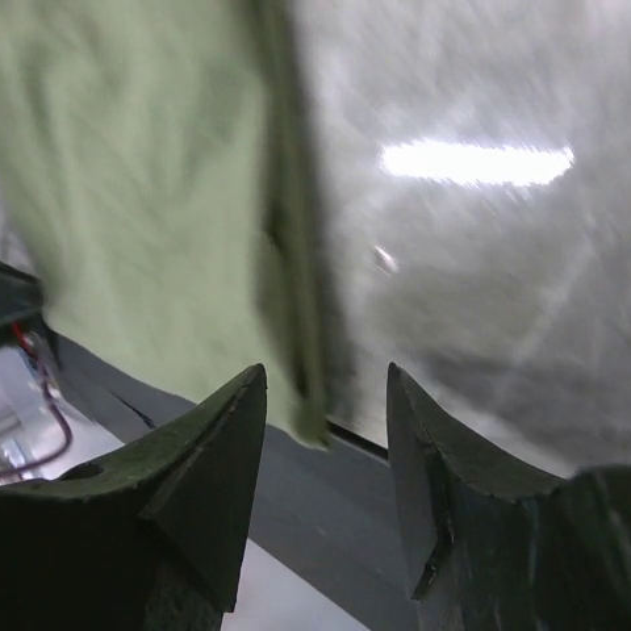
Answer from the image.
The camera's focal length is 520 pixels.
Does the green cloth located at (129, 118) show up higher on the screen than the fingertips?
Yes.
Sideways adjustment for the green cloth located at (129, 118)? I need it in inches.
Probably 3in left.
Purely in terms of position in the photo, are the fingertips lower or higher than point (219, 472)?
In the photo, the fingertips appear higher than point (219, 472).
